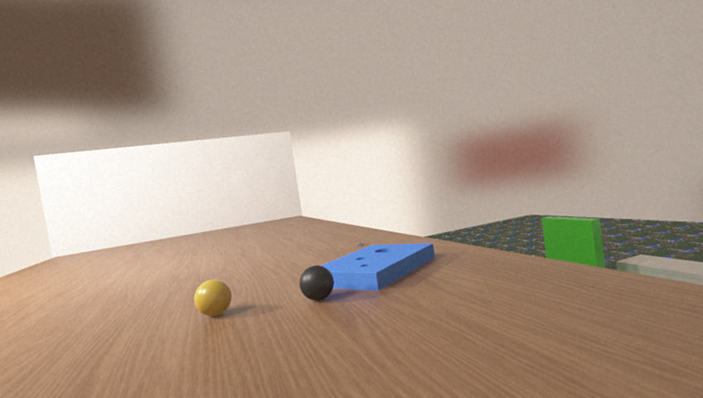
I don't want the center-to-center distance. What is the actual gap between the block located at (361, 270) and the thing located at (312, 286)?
2.4 cm
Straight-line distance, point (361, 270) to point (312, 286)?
7.6 cm
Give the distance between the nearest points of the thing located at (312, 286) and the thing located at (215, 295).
8.6 cm
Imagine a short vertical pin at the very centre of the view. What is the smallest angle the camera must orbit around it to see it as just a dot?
87°
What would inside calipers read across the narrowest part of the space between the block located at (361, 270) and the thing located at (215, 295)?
10.9 cm
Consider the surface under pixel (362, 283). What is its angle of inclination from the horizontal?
90°
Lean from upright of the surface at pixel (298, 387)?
90°
